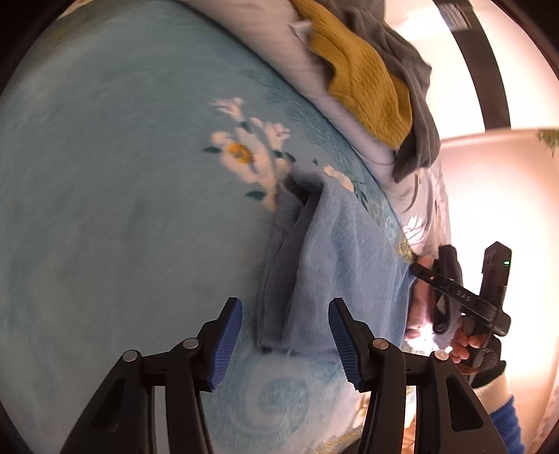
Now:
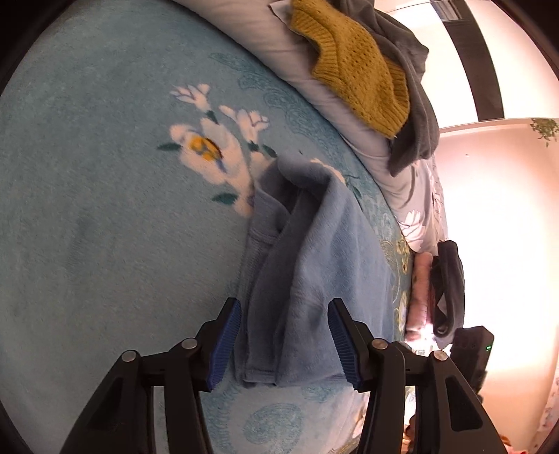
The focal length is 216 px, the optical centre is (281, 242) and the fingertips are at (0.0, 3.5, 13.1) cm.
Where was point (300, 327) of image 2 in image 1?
[307, 303]
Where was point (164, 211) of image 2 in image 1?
[207, 201]
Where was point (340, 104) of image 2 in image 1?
[351, 118]
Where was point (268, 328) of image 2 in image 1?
[281, 302]
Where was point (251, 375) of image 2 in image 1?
[268, 342]
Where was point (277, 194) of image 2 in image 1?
[298, 193]
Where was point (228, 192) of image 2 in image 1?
[258, 190]
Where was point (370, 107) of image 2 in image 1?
[377, 121]
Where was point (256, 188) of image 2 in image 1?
[281, 187]
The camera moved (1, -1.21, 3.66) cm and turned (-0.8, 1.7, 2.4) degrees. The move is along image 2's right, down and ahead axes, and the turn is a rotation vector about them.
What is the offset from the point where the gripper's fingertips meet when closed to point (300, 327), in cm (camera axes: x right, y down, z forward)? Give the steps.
Same point in image 1: (307, 303)
Lens distortion: too large to triangulate
Depth by eye: about 12.8 cm
Right of the camera: about 1.2 cm
Down from the camera: about 5.3 cm
From the fingertips = (right, down, depth) - fingertips = (1.2, 5.3, 12.8) - (0.0, 3.5, 13.1) = (1.2, 1.8, -0.3) cm
Would the fingertips close on that exact spot? maybe
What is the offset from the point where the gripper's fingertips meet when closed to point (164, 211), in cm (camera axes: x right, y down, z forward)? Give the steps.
Same point in image 1: (207, 201)
Lens distortion: too large to triangulate
Depth by eye: about 11.9 cm
Right of the camera: about -7.3 cm
Down from the camera: about -1.9 cm
From the fingertips = (right, down, depth) - fingertips = (-7.3, -1.9, 11.9) - (0.0, 3.5, 13.1) = (-7.3, -5.4, -1.2) cm
Would the fingertips close on that exact spot? no
